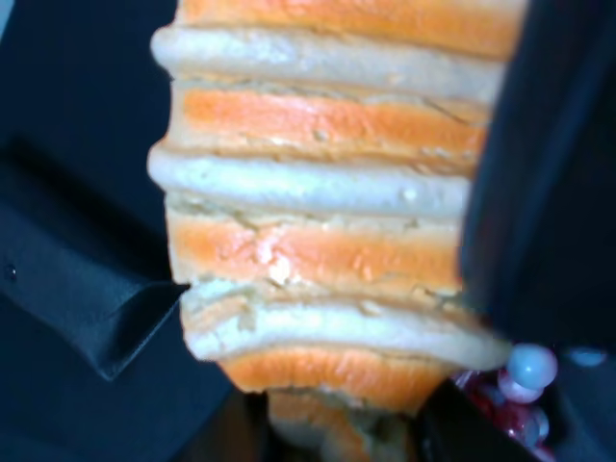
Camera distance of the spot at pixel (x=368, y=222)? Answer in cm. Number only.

7.7

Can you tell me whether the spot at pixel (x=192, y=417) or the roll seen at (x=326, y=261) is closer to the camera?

roll seen at (x=326, y=261)

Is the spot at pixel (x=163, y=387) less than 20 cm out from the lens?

No.

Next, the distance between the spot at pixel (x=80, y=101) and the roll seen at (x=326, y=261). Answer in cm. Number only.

36.4

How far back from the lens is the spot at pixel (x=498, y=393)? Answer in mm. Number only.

251

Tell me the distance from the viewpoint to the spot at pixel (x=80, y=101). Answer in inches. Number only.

15.5

